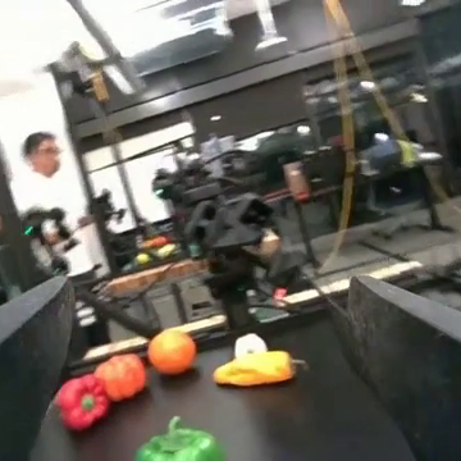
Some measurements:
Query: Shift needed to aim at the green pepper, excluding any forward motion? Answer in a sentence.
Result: Aligning the claw with the green pepper in the gripper's frame takes 0.8 cm left and 24.3 cm down.
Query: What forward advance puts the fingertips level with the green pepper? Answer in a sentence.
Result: The remaining forward travel before the fingers are even with the green pepper is 17.5 cm.
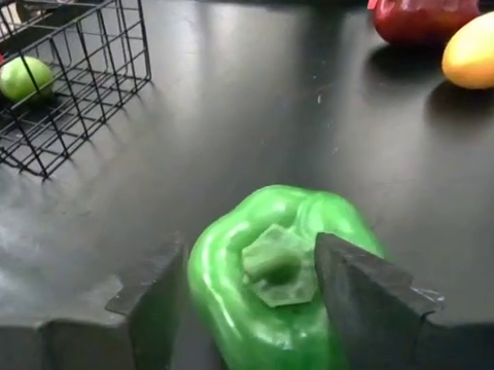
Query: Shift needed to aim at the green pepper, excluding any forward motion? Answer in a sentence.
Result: Aligning the claw with the green pepper in the gripper's frame takes 0.5 cm right and 2.3 cm down.
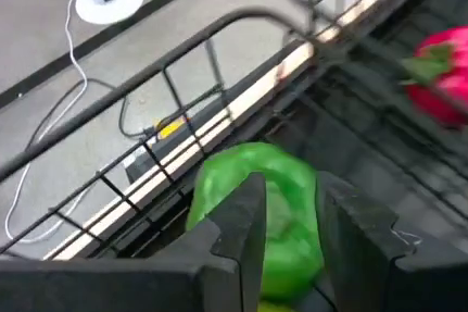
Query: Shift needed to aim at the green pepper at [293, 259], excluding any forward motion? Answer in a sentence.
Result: Aligning the claw with the green pepper at [293, 259] in the gripper's frame takes 0.6 cm right and 6.0 cm down.
